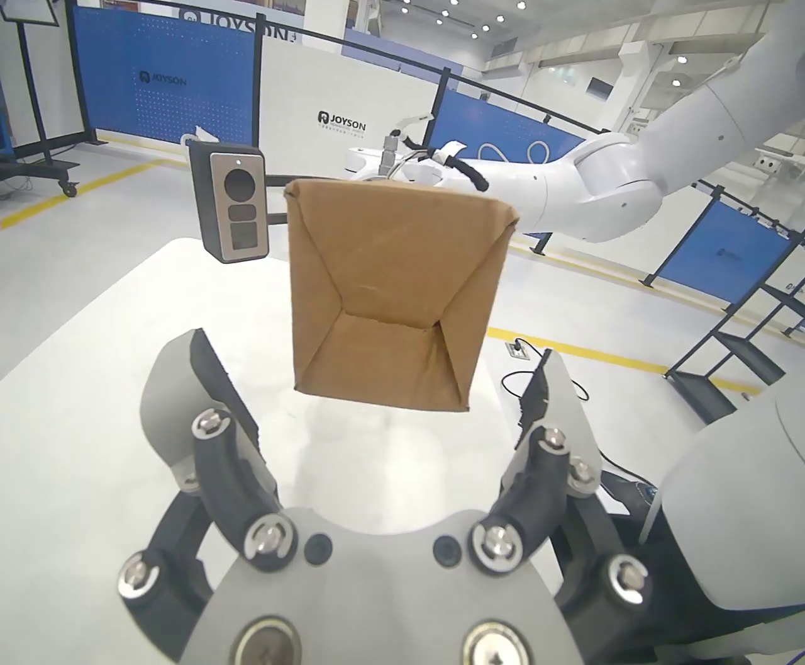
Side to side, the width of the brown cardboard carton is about 2.9 inches.
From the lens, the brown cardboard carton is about 4.2 inches away.
